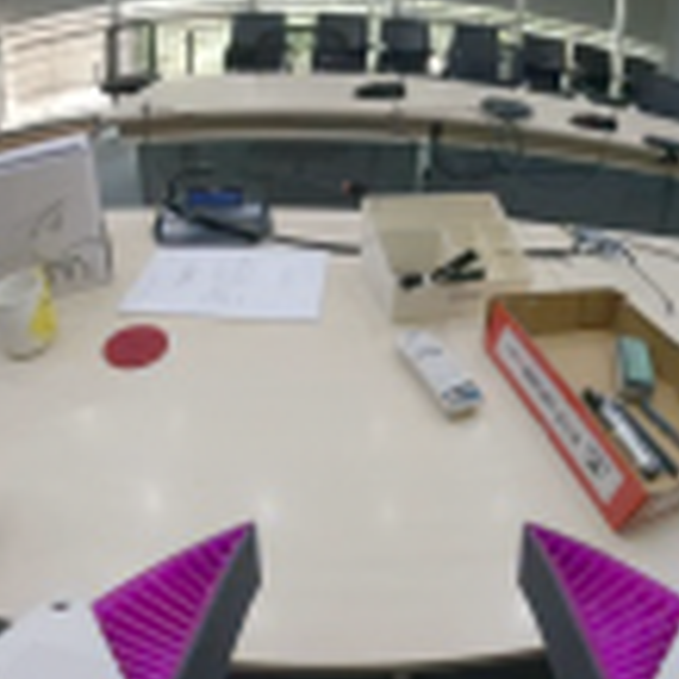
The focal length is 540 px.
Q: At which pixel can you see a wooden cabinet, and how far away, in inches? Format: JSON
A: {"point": null, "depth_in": null}
